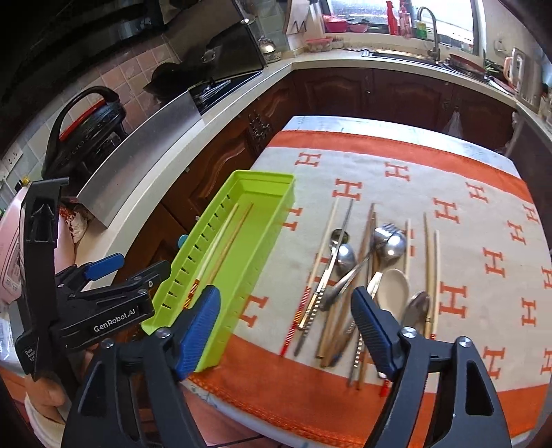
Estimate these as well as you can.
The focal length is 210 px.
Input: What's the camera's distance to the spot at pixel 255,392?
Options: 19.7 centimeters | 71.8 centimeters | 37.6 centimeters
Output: 19.7 centimeters
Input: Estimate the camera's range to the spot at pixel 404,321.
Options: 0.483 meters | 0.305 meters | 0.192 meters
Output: 0.192 meters
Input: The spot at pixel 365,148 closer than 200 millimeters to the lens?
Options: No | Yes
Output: No
